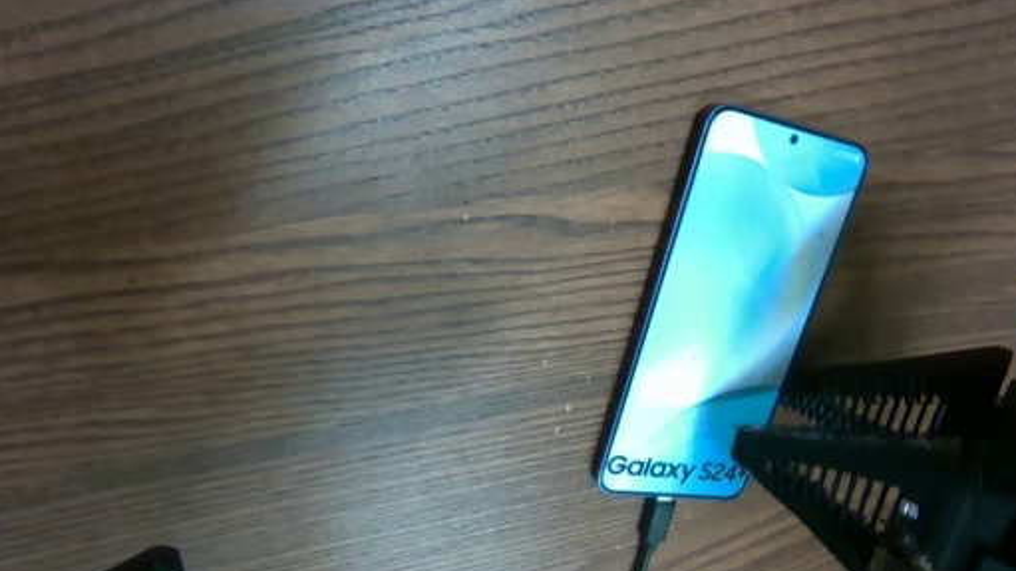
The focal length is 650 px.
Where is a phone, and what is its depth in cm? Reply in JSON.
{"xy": [772, 174], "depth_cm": 23.9}
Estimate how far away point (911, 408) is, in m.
0.239
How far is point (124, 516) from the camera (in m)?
0.225
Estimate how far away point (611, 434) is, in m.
0.264
